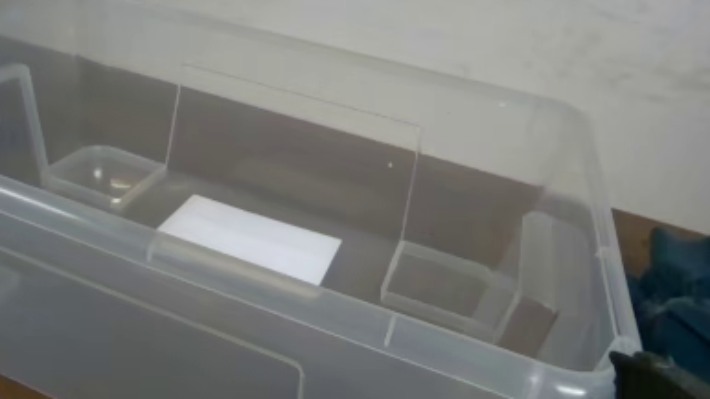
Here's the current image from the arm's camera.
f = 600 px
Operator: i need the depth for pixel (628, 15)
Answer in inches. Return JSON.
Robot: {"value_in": 21.4}
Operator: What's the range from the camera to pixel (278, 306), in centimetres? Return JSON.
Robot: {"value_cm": 19.1}
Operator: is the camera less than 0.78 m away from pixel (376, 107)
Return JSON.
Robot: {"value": true}
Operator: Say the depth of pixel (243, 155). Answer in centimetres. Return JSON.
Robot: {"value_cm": 47.7}
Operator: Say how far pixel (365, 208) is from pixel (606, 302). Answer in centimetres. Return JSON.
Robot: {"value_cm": 26.7}
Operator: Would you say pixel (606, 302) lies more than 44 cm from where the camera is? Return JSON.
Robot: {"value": false}
